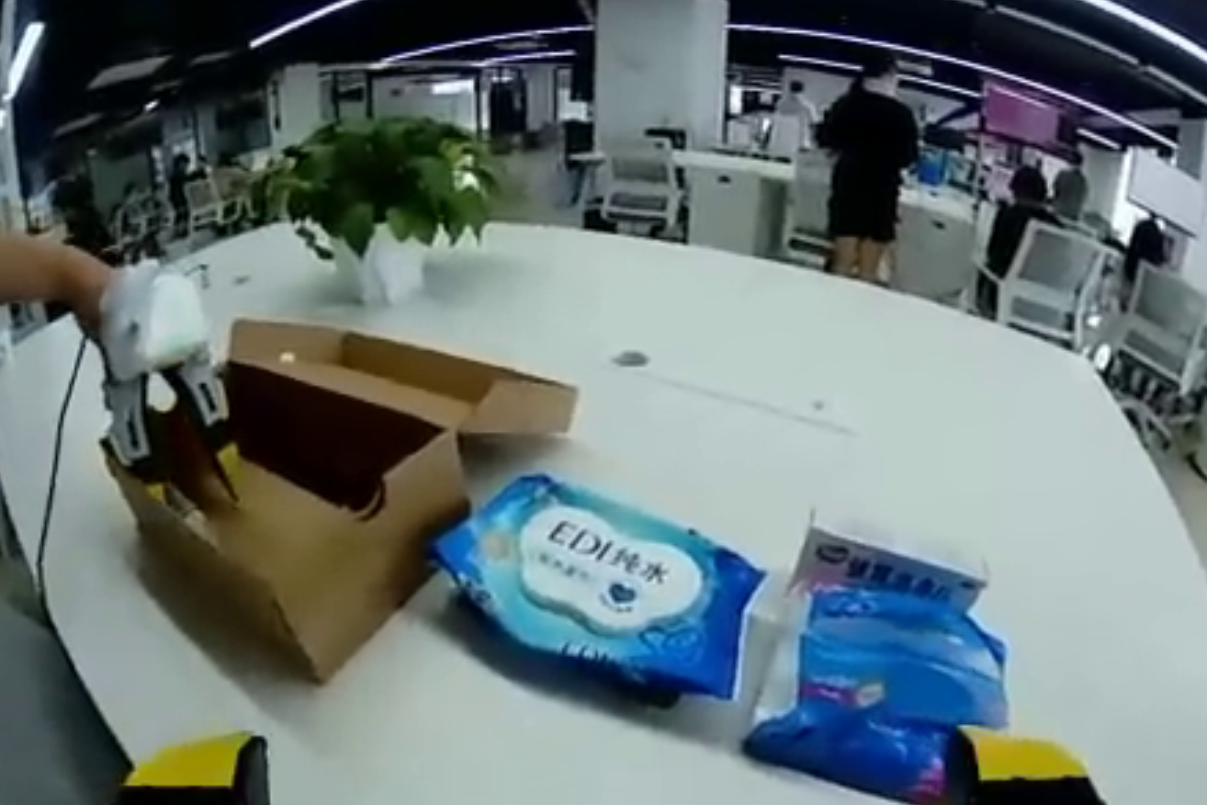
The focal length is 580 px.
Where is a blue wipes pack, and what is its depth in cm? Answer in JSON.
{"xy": [582, 574], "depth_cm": 32.3}
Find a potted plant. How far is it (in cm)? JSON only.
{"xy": [378, 188], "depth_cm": 68.2}
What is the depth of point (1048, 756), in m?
0.076
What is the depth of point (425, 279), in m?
0.911
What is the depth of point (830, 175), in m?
2.410
